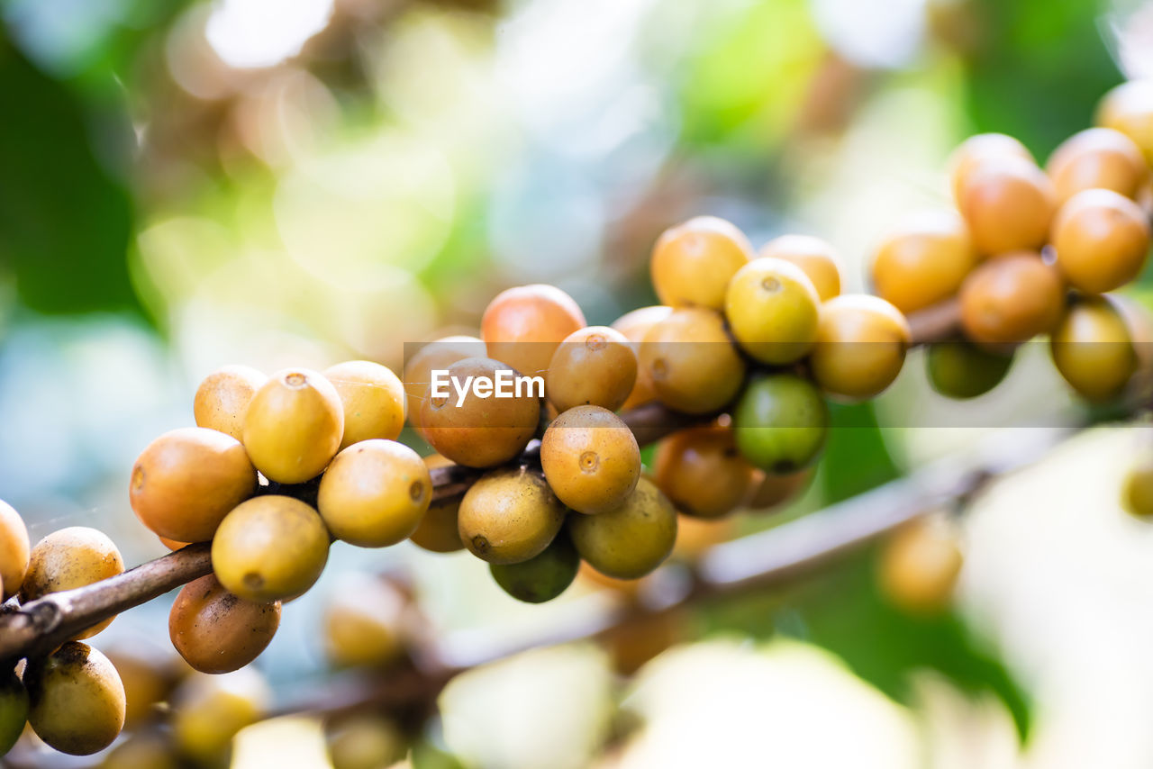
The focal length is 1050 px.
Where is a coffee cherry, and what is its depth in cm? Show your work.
Position in the image: (190, 482)
Opposite edges: (136, 512), (247, 453)
Span in pixels = sqrt((247 - 136)**2 + (512 - 453)**2) = 126 px
Actual span ~ 1.4 cm
Depth = focal length * actual span / span in pixels = 1050 * 1.4 / 126 = 11.7 cm
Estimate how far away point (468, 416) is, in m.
0.12
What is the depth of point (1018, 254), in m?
0.16
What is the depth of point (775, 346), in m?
0.14
